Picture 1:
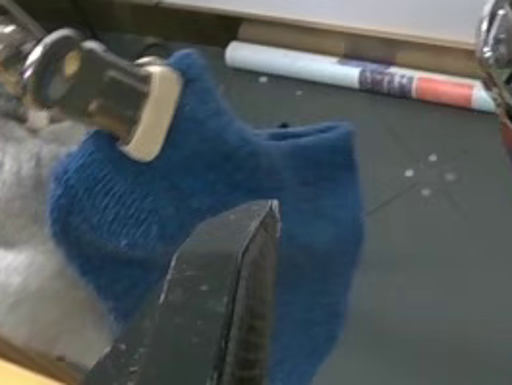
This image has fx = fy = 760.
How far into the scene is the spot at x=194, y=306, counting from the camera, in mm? 75 millimeters
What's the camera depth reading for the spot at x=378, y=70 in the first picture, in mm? 1239 millimeters
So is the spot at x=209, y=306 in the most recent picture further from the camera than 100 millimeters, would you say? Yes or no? No
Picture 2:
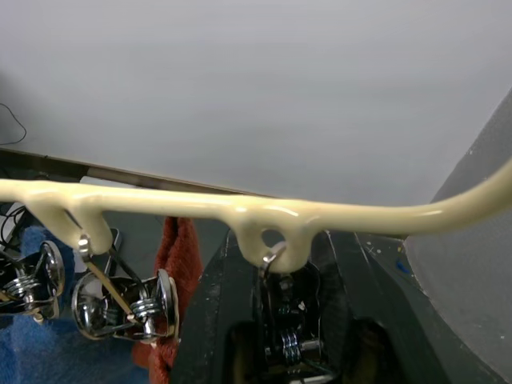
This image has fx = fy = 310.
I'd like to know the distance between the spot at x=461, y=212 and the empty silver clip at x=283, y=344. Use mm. 49 millimeters
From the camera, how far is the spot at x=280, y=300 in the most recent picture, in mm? 71 millimeters
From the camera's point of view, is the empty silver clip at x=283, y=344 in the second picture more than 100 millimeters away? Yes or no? No
